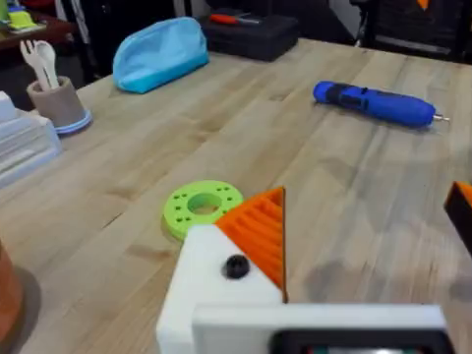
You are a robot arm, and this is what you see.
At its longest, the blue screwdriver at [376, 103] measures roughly 22.8 centimeters.
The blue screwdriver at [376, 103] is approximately 4.5 centimeters in width.
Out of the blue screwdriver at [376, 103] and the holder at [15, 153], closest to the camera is the holder.
